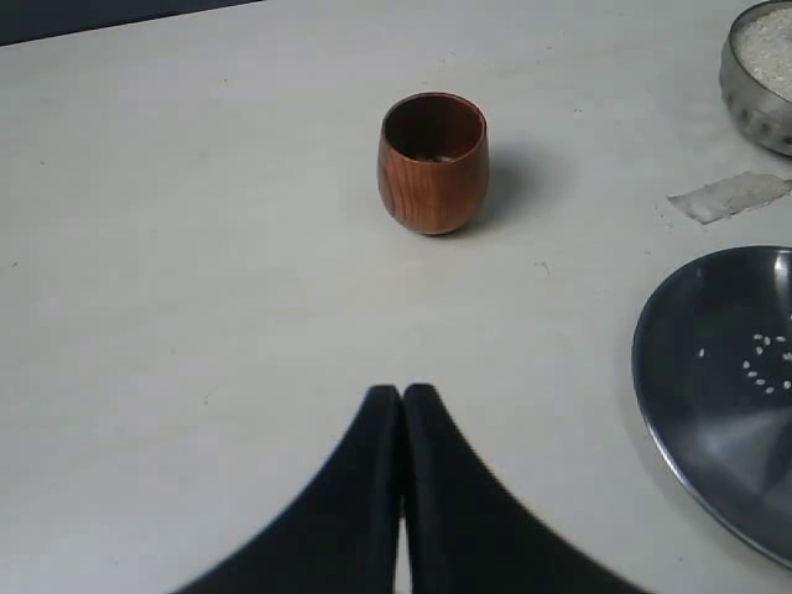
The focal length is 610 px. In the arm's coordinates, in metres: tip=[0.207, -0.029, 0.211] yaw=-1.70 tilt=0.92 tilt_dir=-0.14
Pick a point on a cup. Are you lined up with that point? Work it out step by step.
Cup: at (431, 167)
Where the gripper would land if lowered vertically: (390, 569)
Offset right in the picture ≈ 0.023 m
Offset up in the picture ≈ 0.206 m
Picture right, in the arm's axes = (cos(yaw), sin(yaw)) = (cos(-1.70), sin(-1.70)) = (-0.129, -0.992)
Picture up, in the arm's axes = (-sin(yaw), cos(yaw)) = (0.992, -0.129)
Move = offset right × picture right + offset up × picture up = 0.023 × (-0.129, -0.992) + 0.206 × (0.992, -0.129) = (0.201, -0.049) m
Target = tip + move = (0.207, -0.029) + (0.201, -0.049) = (0.408, -0.078) m
Distance to move = √(0.201² + (-0.049)²) = 0.207 m
Lined up (within 0.02 m)? 0.207 ≥ 0.02, so no
